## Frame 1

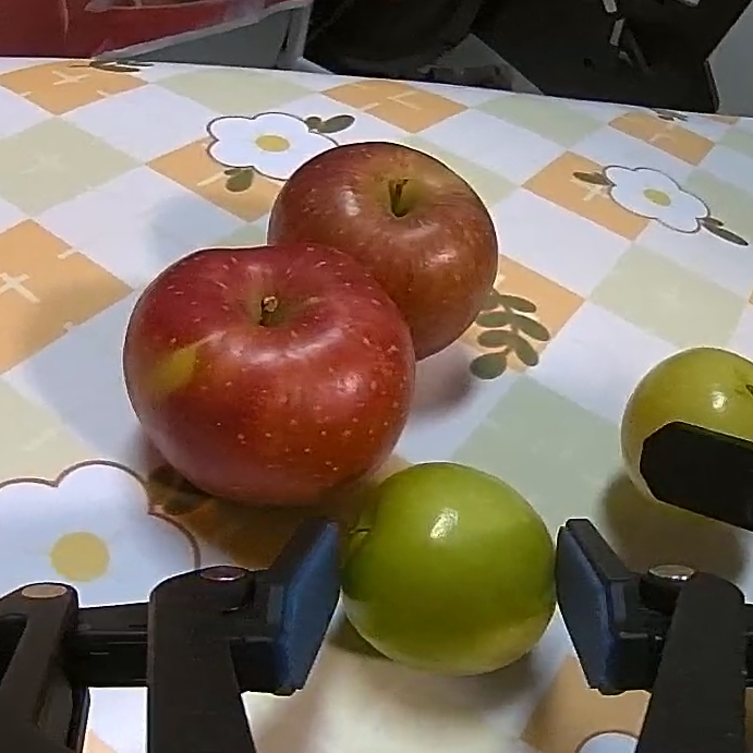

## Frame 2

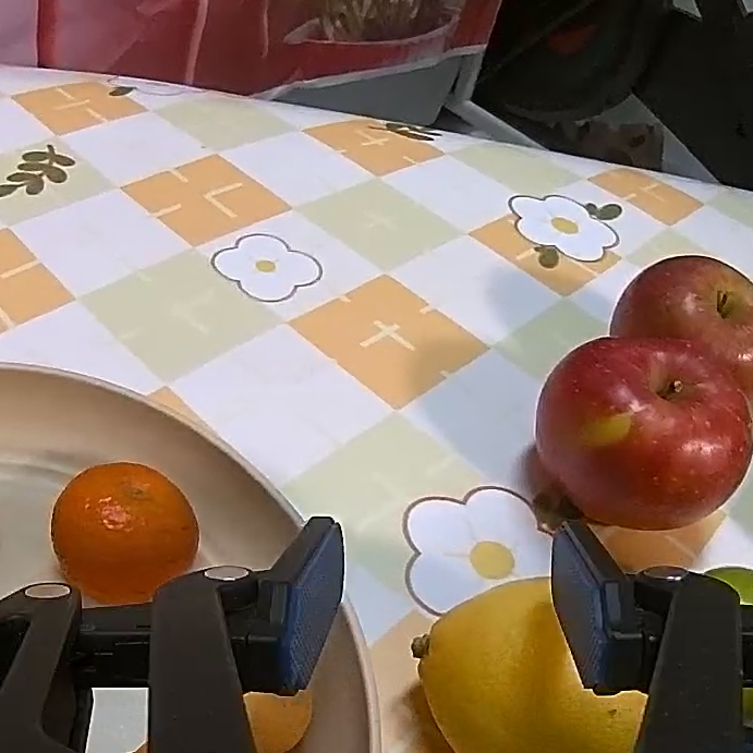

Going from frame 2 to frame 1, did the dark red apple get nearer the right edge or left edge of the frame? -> Left edge
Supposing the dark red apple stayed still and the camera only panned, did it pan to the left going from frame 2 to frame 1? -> No
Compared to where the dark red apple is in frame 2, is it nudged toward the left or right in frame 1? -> Left
